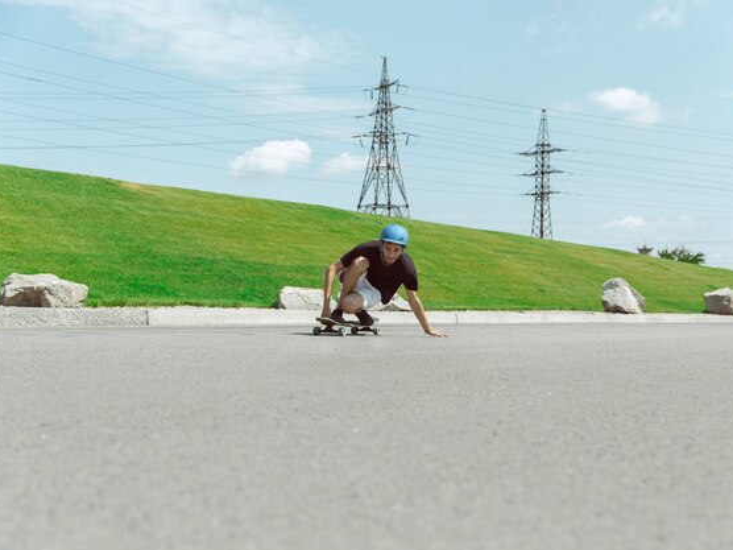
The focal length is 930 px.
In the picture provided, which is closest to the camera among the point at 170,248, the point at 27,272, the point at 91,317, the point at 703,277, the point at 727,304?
the point at 91,317

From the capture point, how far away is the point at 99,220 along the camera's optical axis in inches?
918

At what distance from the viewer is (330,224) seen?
30.4 meters

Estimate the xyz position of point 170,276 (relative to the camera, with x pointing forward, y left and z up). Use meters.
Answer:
(18.97, 3.97, -0.03)

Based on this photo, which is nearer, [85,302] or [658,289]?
[85,302]

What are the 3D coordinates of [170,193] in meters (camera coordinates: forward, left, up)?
(30.11, 6.30, 2.63)

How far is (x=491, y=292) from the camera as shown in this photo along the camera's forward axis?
24.4 m

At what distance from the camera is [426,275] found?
24865 mm

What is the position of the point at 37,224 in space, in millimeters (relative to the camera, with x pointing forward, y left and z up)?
(21392, 7503, 1143)

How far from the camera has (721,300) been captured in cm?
2678

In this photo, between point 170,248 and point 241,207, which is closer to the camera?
point 170,248

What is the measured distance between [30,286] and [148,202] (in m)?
13.9

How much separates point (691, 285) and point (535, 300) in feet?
40.7

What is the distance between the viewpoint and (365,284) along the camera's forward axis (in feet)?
36.7

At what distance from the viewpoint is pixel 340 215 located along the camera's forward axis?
32.7 metres

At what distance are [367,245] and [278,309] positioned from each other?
575 cm

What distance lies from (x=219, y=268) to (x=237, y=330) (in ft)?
27.7

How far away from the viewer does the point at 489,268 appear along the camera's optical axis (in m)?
28.4

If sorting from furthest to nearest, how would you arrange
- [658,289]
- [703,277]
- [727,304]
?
[703,277], [658,289], [727,304]

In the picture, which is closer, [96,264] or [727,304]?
[96,264]

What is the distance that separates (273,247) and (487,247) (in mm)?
11280

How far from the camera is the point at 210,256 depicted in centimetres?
2166

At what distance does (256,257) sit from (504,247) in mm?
14400
